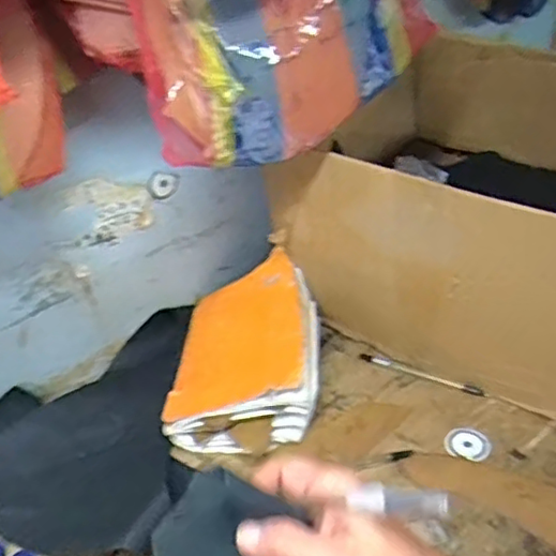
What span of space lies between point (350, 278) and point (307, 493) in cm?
34.7

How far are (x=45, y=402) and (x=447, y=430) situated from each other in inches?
16.08

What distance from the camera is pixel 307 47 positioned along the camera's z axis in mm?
530

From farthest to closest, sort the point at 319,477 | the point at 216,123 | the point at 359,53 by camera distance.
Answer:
the point at 359,53 → the point at 216,123 → the point at 319,477

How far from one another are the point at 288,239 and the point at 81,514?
12.86 inches

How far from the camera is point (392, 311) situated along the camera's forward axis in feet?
2.184

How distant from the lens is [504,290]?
22.89 inches

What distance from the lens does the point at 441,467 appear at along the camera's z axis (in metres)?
0.598

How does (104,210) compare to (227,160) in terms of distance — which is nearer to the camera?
(227,160)

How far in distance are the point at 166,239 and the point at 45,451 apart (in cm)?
24.8

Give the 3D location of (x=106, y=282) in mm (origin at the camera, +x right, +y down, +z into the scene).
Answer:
(-180, 4, 701)

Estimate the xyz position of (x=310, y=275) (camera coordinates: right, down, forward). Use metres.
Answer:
(0.035, -0.002, 0.712)

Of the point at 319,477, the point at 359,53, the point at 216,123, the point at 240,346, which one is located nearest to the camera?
the point at 319,477

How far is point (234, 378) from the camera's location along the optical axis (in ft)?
2.058

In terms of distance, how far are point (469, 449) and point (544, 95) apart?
441 mm

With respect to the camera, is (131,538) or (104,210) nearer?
(131,538)

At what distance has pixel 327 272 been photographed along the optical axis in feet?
2.257

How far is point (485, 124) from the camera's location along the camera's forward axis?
902 millimetres

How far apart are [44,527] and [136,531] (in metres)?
0.115

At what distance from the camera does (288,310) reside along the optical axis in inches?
26.58

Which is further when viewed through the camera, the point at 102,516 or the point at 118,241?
the point at 118,241

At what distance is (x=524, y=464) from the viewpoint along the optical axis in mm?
594

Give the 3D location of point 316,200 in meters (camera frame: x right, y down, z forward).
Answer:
(0.038, -0.076, 0.647)
